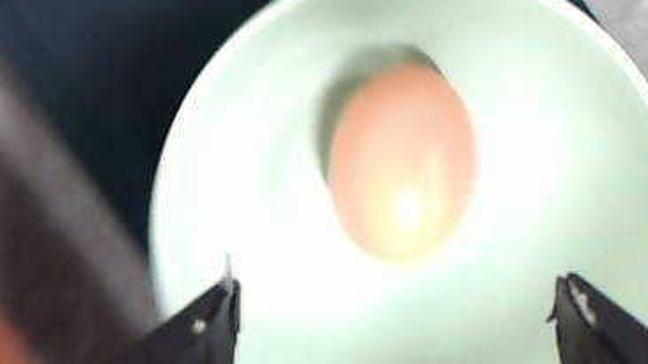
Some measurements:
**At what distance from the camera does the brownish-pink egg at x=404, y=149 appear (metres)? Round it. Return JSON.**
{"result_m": 0.24}

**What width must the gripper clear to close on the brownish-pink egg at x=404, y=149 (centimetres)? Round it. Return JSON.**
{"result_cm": 5}

